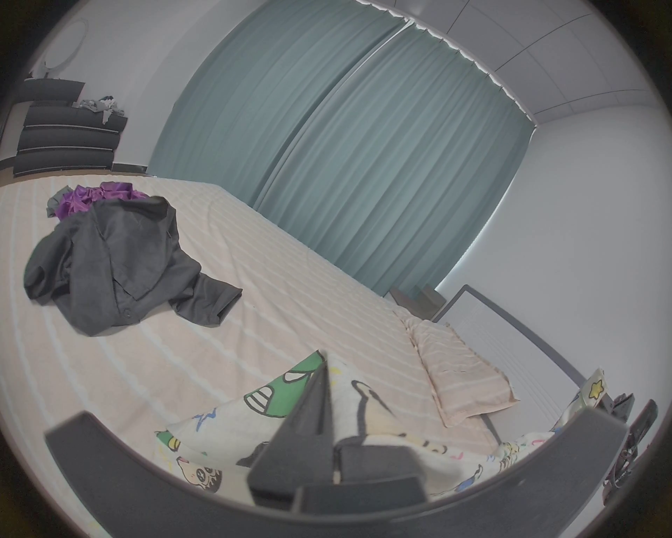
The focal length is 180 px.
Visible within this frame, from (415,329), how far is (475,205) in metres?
1.265

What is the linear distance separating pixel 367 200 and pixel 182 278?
4.387 feet

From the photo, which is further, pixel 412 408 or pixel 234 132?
pixel 234 132

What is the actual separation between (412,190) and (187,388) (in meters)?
1.625

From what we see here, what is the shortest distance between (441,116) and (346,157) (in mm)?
920

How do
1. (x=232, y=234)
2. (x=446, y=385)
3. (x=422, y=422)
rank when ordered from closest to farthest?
(x=422, y=422) < (x=446, y=385) < (x=232, y=234)

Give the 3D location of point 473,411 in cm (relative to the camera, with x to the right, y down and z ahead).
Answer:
(52.7, 54.3, 46.8)

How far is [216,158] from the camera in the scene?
1336 millimetres

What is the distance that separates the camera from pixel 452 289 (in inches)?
52.93

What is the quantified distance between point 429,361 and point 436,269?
107.8cm

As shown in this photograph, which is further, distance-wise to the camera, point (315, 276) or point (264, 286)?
point (315, 276)

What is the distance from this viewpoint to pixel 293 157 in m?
1.278

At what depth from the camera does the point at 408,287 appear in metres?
1.621

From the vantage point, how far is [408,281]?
63.07 inches

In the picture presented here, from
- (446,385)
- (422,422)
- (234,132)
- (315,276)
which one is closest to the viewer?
(422,422)

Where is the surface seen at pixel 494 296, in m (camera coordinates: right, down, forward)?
(1.023, 0.175, 0.921)

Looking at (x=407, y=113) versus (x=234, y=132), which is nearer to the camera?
(x=407, y=113)

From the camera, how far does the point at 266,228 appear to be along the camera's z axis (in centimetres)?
99.8

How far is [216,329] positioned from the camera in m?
0.314

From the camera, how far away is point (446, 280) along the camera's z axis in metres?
1.495

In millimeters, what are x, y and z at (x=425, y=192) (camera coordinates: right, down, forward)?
(737, -623, 1318)

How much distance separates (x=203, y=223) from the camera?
602mm

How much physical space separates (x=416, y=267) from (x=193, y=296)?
159.5 centimetres
